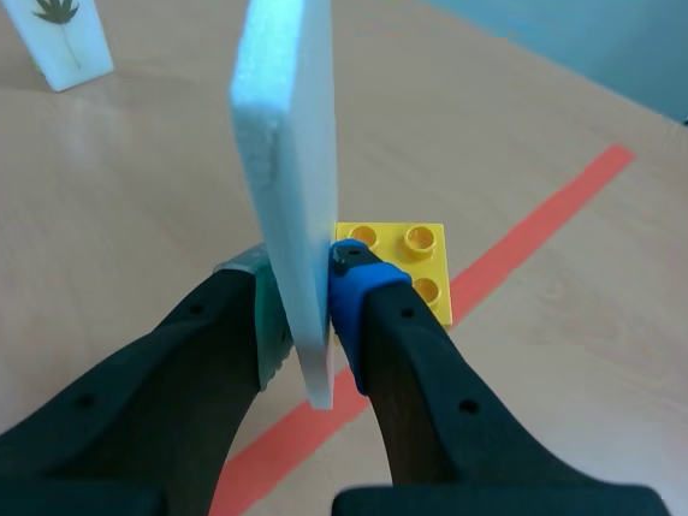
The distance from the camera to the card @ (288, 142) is 0.063 metres.
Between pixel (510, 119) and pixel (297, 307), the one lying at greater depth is pixel (510, 119).
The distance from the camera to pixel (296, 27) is 0.066 metres.
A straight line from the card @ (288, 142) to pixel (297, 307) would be 0.041 metres long.
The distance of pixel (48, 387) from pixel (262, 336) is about 0.156 metres.
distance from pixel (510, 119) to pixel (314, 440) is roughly 0.314 metres
